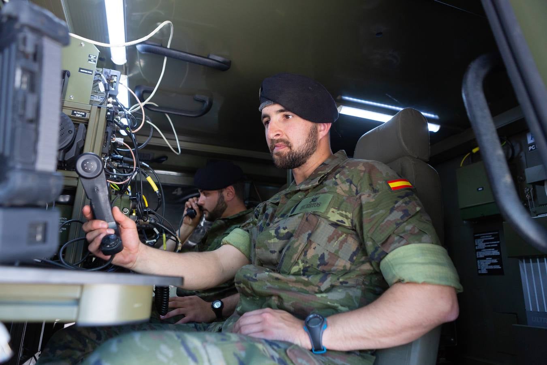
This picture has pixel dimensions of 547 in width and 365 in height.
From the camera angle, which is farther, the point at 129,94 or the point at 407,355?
the point at 129,94

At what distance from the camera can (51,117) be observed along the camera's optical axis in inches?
17.4

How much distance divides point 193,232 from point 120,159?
157cm

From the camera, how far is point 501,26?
0.74 metres

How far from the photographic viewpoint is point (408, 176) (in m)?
1.44

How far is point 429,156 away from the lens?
5.09ft

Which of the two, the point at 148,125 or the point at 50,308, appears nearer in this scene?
the point at 50,308

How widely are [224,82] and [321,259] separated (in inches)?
61.9

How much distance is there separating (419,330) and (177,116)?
2308mm

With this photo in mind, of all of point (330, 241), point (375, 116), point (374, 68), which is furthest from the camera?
point (375, 116)

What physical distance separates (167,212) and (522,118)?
279 centimetres

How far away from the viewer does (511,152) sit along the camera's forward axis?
9.66ft

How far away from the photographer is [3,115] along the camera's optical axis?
42cm

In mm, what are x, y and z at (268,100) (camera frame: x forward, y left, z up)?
(1707, 21, 366)

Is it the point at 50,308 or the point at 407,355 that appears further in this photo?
the point at 407,355

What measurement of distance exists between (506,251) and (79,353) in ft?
9.79

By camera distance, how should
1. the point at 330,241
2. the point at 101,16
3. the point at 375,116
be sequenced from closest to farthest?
the point at 330,241 < the point at 101,16 < the point at 375,116

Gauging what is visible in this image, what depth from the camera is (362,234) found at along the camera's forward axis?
3.93ft

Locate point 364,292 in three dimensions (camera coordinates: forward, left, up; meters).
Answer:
(1.14, -0.27, -0.33)

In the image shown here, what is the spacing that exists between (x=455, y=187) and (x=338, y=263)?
8.82 ft

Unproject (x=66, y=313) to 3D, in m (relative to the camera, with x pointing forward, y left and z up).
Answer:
(0.51, 0.28, -0.18)

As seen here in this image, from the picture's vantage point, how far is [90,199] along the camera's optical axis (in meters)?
0.94

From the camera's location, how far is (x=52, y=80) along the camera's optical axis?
45 centimetres
